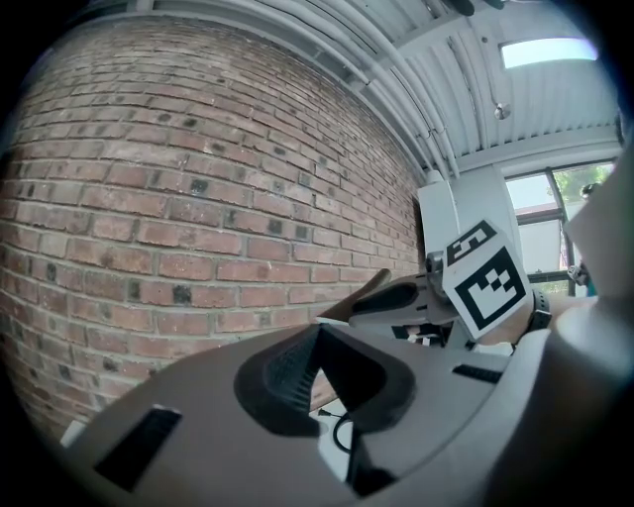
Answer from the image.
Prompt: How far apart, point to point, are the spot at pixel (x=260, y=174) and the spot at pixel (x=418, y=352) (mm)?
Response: 447 mm

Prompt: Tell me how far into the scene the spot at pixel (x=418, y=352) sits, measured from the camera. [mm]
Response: 62 mm

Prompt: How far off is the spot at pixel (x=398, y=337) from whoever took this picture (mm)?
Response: 138 mm

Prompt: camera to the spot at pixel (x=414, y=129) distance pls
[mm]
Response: 1174 mm

